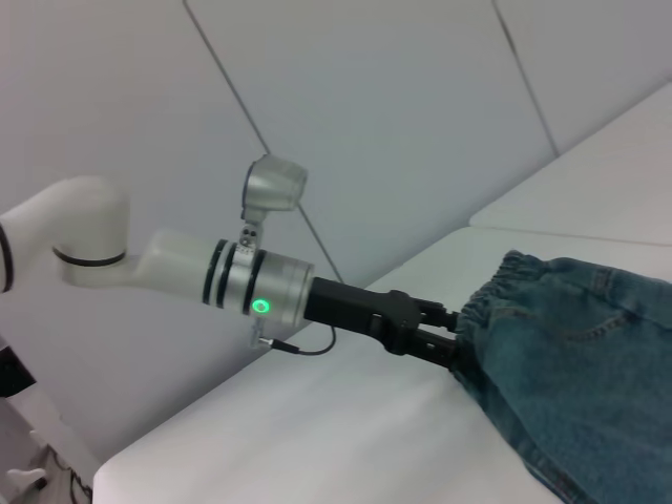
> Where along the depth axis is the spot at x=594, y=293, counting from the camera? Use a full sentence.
Along the camera's viewing axis, the spot at x=594, y=293 is 555 mm out.
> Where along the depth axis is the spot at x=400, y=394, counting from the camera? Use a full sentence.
Along the camera's viewing axis, the spot at x=400, y=394 is 625 mm out.
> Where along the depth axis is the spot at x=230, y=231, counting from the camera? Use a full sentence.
Along the camera's viewing axis, the spot at x=230, y=231 is 896 mm out.
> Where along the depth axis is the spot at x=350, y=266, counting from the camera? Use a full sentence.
Along the camera's viewing axis, the spot at x=350, y=266 is 980 mm out.
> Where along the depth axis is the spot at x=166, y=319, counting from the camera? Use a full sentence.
Along the camera's viewing axis, the spot at x=166, y=319 is 893 mm out.
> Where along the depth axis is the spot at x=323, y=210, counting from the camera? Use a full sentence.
Along the camera's viewing axis, the spot at x=323, y=210 is 945 mm out.
